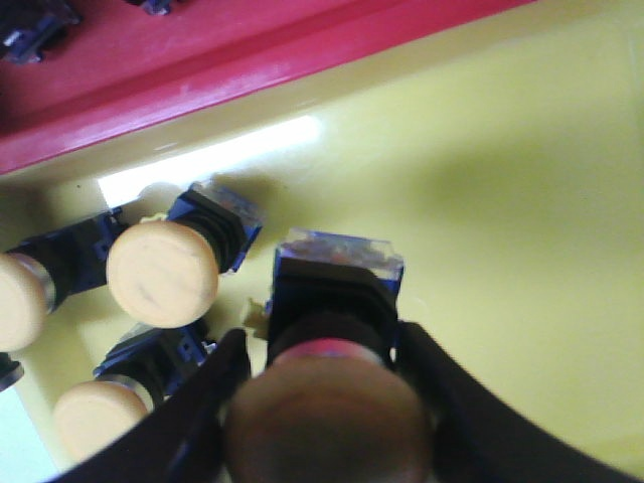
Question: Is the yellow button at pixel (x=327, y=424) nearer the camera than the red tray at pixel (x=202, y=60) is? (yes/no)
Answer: yes

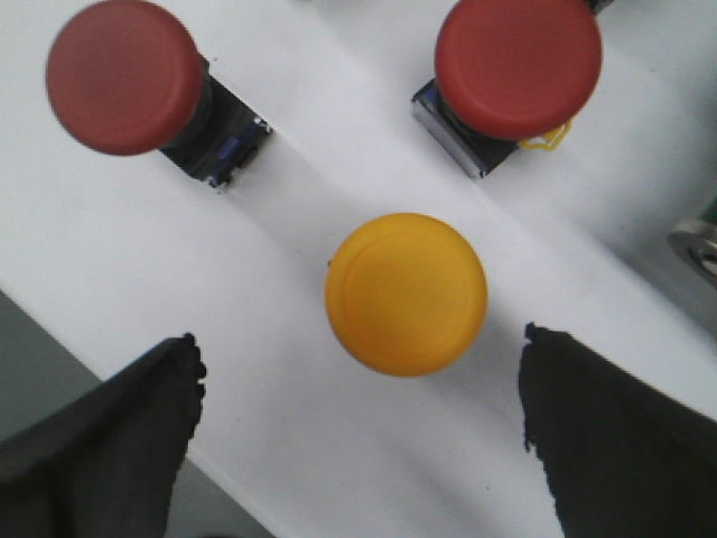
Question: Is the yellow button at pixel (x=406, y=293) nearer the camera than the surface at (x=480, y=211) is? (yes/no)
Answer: yes

